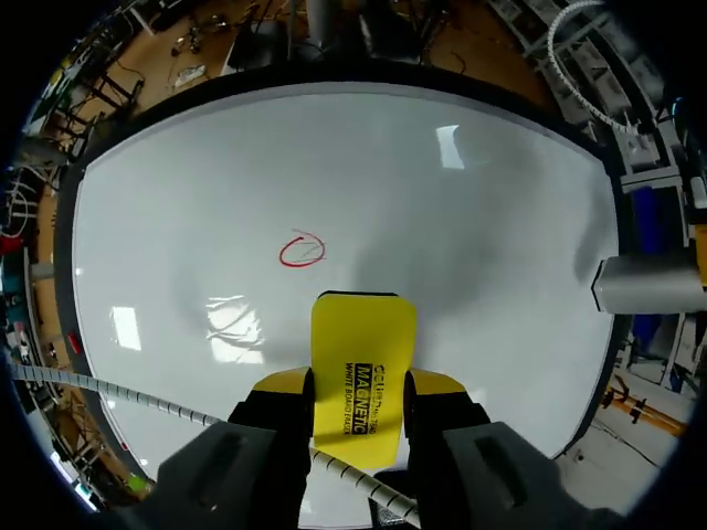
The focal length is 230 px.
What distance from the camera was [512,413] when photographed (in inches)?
7.82

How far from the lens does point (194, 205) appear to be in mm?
157

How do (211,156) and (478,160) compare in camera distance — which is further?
(478,160)

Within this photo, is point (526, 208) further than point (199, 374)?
Yes

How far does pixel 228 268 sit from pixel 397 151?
0.541 ft

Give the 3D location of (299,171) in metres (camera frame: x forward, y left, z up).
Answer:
(0.165, 0.046, 0.076)

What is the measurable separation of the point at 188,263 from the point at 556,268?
1.208ft

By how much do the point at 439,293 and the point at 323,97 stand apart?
0.644 feet

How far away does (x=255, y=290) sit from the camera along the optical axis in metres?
0.166

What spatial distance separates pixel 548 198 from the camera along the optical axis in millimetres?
188

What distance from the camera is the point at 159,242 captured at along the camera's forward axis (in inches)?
6.09

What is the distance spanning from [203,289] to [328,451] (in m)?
0.153

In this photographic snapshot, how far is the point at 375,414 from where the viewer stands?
9.1 centimetres

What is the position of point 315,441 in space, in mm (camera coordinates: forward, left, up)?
(94, 23, -87)

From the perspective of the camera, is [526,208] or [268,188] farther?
[526,208]

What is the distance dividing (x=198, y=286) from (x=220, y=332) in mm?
43

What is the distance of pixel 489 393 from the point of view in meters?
0.192

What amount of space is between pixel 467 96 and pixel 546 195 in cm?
13.8

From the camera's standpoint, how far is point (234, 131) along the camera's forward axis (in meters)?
0.157

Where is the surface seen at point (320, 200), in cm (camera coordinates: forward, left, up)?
(16.8, 2.9, 5.2)

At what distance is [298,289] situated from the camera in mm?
169
